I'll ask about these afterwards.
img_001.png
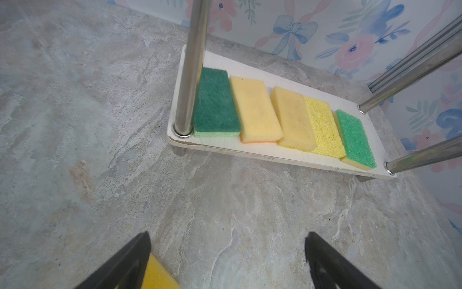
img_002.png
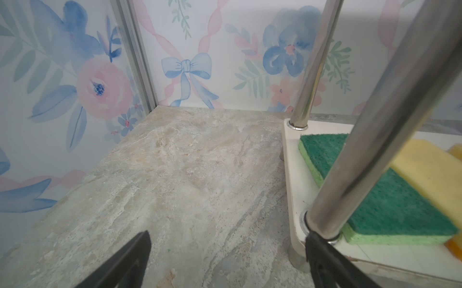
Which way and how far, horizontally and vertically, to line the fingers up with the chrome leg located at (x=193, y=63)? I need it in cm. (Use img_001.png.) left by 2.5, up by 8.7
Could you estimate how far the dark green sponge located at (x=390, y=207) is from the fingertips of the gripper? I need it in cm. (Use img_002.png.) 13.0
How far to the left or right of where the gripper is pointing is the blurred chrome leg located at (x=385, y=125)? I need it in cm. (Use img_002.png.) right by 6.8
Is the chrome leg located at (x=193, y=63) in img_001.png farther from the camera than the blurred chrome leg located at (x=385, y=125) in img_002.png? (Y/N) Y.
